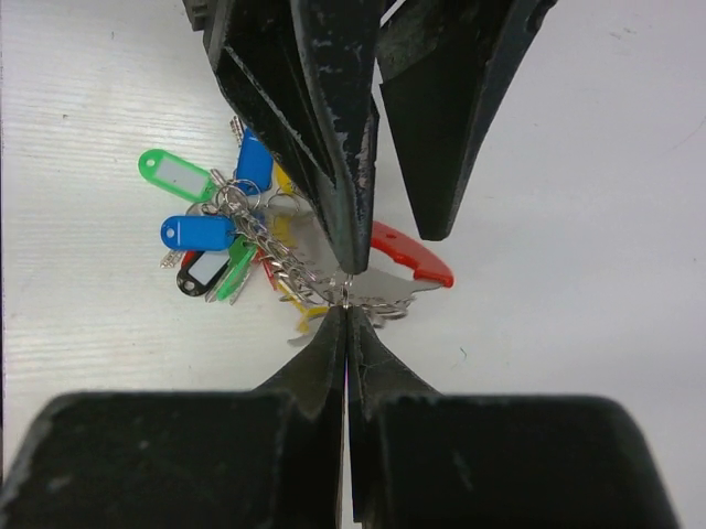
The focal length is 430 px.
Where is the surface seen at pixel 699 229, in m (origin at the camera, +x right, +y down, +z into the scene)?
(0.319, -0.033, 0.391)

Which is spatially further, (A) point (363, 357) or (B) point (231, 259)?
(B) point (231, 259)

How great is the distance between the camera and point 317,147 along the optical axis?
0.118m

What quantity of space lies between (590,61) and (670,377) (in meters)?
0.289

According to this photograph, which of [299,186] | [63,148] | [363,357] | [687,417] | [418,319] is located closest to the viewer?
[363,357]

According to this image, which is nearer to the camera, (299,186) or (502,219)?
(299,186)

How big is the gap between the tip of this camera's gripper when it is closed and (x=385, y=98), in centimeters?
7.8

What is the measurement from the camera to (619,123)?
0.363 metres

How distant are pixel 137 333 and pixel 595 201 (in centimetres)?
36.5

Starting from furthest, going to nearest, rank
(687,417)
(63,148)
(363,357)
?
(687,417), (63,148), (363,357)

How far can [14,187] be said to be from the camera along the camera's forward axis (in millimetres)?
252

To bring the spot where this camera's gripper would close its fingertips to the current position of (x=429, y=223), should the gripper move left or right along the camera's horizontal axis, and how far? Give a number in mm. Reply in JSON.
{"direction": "right", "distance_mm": 30}

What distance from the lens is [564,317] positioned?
1.165 ft

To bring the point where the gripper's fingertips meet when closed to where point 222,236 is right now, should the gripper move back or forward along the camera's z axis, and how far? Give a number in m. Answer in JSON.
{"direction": "forward", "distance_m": 0.120}

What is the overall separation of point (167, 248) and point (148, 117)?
8.3cm

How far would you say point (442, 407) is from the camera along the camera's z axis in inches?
1.34

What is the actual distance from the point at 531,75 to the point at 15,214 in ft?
1.222

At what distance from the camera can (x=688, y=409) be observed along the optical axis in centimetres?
39.4

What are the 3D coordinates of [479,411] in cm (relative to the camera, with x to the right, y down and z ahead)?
(1.0, 1.1, 3.4)

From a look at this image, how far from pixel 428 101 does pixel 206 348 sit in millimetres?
219

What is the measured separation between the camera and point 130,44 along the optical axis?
26.5cm

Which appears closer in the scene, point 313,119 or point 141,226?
point 313,119

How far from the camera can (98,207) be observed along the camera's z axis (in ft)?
0.865

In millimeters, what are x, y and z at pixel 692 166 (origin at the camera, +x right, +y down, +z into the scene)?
(307, -90, 386)

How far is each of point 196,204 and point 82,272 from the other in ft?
0.265

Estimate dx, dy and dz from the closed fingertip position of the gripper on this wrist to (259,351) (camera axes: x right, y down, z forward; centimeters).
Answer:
(-6.1, 4.1, 14.2)

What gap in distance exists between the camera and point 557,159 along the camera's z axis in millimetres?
348
